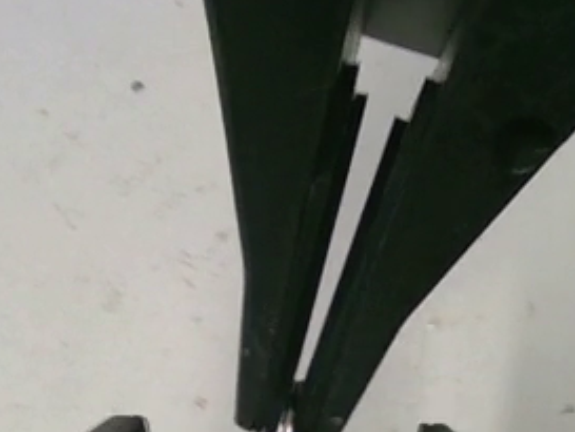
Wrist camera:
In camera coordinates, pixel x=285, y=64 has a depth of 120 mm.
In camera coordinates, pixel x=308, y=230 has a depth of 139 mm.
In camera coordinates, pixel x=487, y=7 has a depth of 105 mm.
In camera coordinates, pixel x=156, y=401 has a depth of 402 mm.
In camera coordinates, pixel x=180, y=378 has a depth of 408 mm.
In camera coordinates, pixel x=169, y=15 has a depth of 568 mm.
